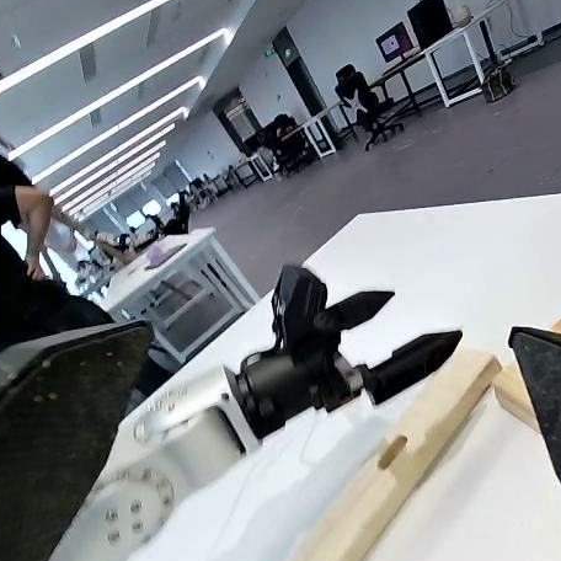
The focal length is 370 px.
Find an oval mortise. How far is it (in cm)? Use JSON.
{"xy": [389, 455], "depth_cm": 27.7}
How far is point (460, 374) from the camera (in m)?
0.299
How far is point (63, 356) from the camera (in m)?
0.065
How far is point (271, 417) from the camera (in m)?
0.250
